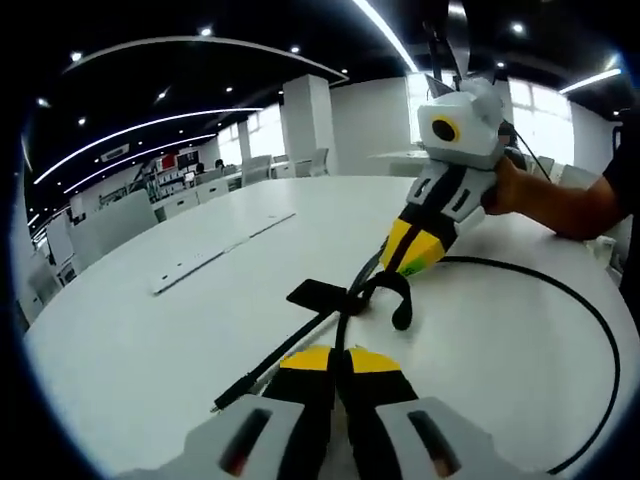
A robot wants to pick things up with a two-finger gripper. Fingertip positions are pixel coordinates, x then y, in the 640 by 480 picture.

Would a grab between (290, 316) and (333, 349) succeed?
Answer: Yes

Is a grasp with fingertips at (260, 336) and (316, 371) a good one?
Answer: Yes

